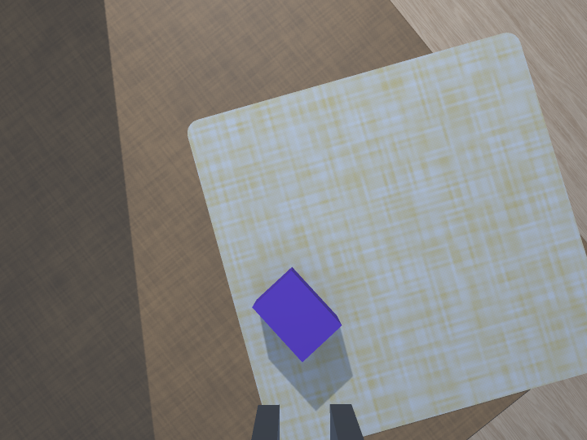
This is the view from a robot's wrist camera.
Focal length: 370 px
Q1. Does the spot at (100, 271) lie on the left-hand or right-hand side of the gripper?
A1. Left, judging by the image.

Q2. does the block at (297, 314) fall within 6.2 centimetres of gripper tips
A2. No.

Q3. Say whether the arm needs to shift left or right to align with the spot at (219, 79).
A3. Left, that's it.

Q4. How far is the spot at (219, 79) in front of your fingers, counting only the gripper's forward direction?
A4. Roughly 13.0 centimetres.

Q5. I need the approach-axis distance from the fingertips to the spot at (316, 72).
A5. 12.9 centimetres ahead.

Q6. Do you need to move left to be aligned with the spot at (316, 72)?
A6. No.

